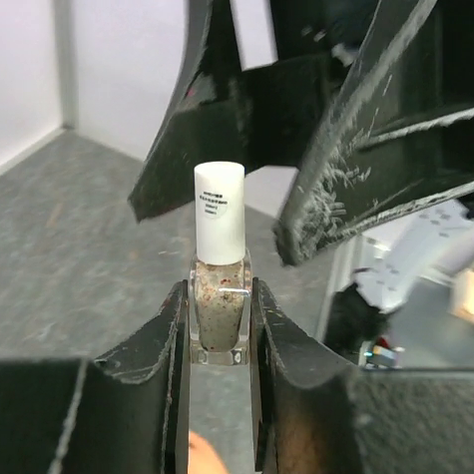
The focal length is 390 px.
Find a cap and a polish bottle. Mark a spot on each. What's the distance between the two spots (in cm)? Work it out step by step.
Cap: at (219, 180), depth ≈ 11.6 cm
Polish bottle: at (221, 263), depth ≈ 12.5 cm
Difference in the image plane ≈ 2.5 cm
Depth difference = 12.5 - 11.6 = 0.9 cm
Total distance = √(difference in the image plane² + depth difference²) = √(2.5² + 0.9²) = 2.7 cm
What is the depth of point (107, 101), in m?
0.924
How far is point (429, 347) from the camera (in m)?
0.742
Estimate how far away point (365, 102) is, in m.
0.104
